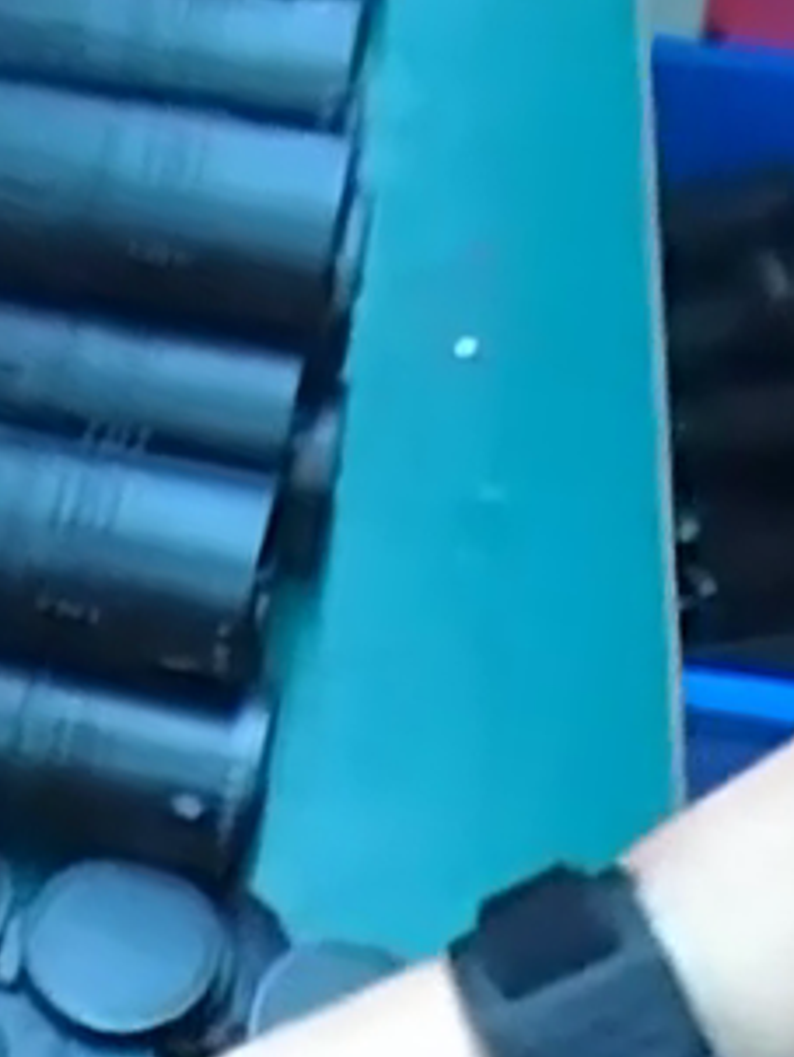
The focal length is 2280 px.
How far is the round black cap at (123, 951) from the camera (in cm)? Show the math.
Endpoints: (19, 951), (228, 951)
Physical span ≈ 5.4 cm
Span in pixels = 228 - 19 = 209 px
Depth = focal length · physical span / span in pixels = 2280 · 5.4 / 209 = 58.9 cm
